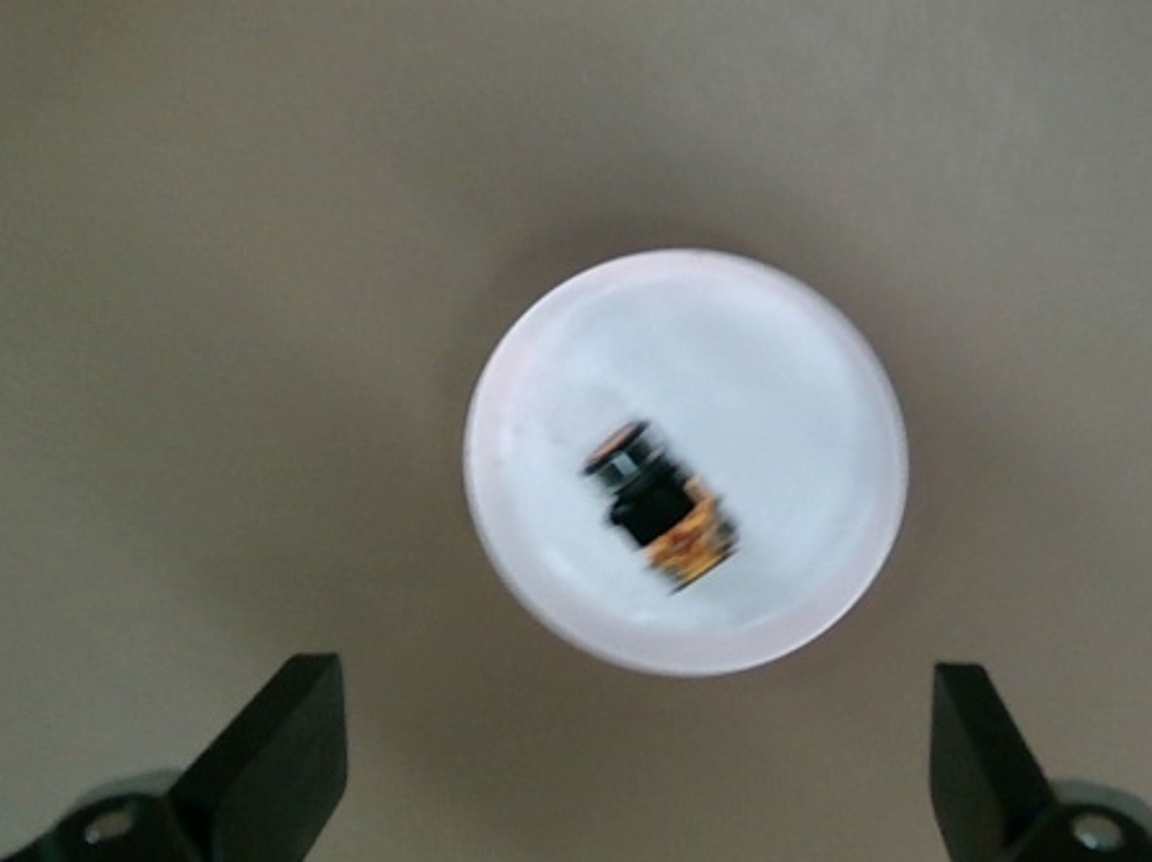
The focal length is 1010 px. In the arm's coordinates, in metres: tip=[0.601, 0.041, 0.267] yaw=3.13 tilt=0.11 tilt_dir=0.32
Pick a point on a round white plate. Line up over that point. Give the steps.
Round white plate: at (762, 389)
Where the gripper would land: (746, 370)
Offset right in the picture ≈ 0.007 m
Offset up in the picture ≈ -0.009 m
Picture right, in the arm's axes = (cos(yaw), sin(yaw)) = (cos(3.13), sin(3.13)) = (-1.000, 0.012)
Picture up, in the arm's axes = (-sin(yaw), cos(yaw)) = (-0.012, -1.000)
Move = offset right × picture right + offset up × picture up = 0.007 × (-1.000, 0.012) + (-0.009) × (-0.012, -1.000) = (-0.007, 0.009) m
Target = tip + move = (0.601, 0.041) + (-0.007, 0.009) = (0.594, 0.050) m
Distance to move = √((-0.007)² + 0.009²) = 0.011 m
Lined up to begin with (within 0.02 m)? 0.011 < 0.02, so yes
